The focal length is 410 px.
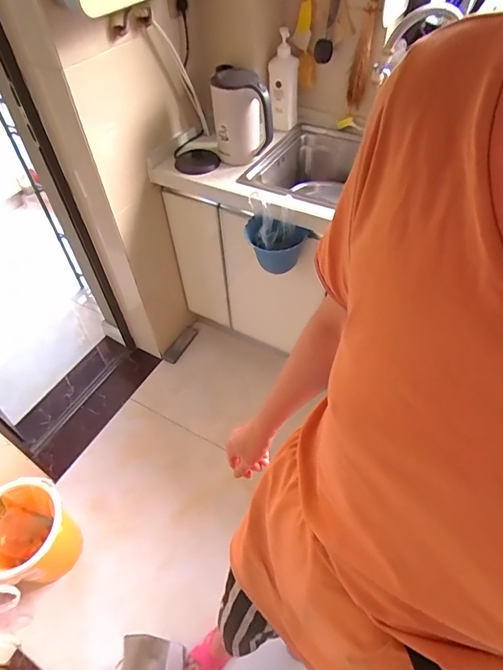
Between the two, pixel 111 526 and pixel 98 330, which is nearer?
pixel 111 526

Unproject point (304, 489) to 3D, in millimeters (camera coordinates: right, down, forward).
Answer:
(50, 146, 388)

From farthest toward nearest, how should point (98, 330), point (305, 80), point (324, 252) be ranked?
point (98, 330)
point (305, 80)
point (324, 252)

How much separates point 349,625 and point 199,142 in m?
1.384

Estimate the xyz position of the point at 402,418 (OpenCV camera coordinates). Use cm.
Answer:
(9.1, 5.1, 24.8)

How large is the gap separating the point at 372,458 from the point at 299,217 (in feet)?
3.163

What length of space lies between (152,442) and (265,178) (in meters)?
1.036

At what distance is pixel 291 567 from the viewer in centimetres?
43.5

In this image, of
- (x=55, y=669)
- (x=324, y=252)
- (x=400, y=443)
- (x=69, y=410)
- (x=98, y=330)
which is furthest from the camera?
(x=98, y=330)

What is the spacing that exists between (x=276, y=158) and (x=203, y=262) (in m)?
0.546

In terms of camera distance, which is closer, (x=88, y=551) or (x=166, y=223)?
(x=88, y=551)

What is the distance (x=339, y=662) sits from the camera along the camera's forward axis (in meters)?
0.409

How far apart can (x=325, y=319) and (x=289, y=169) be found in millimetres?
1043

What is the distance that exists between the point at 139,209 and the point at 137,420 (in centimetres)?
79.7

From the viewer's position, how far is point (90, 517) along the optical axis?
1.330 m

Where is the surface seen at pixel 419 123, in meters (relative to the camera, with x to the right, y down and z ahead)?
(0.094, -0.119, 0.230)

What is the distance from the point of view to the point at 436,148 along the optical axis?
0.222m

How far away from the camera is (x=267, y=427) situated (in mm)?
621

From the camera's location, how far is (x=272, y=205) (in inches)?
43.86

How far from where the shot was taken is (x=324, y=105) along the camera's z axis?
1428 mm

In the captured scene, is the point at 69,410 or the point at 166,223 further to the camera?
the point at 69,410

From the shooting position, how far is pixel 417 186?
0.231m

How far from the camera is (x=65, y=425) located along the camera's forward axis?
5.261ft
